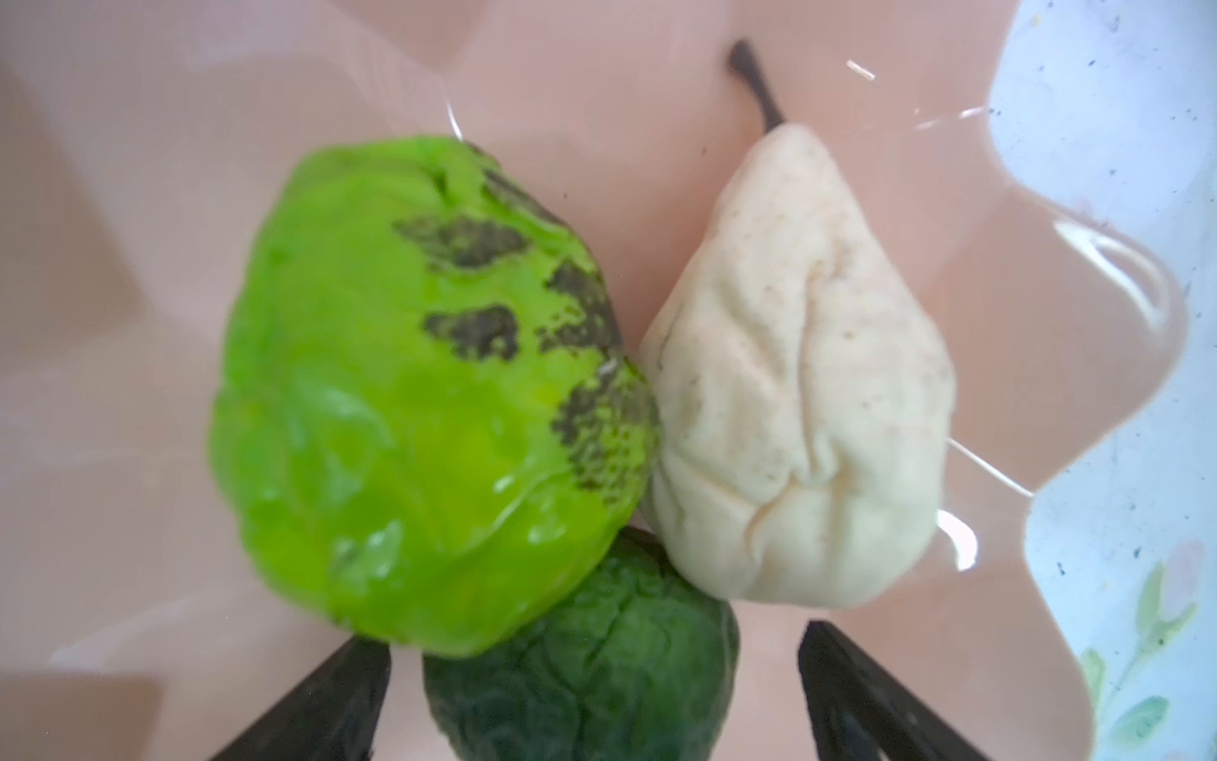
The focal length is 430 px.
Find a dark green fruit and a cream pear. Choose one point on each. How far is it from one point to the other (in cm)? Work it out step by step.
Dark green fruit: pixel (587, 685), depth ≈ 7.2 cm
Cream pear: pixel (804, 395), depth ≈ 6.6 cm
Offset across the image ≈ 5.7 cm
Depth offset = 7.2 - 6.6 = 0.6 cm
Total distance = √(offset across the image² + depth offset²) = √(5.7² + 0.6²) = 5.7 cm
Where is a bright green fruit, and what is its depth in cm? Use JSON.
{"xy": [422, 395], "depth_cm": 4.5}
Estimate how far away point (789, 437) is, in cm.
6.8
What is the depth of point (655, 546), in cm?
9.1
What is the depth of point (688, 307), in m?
0.074
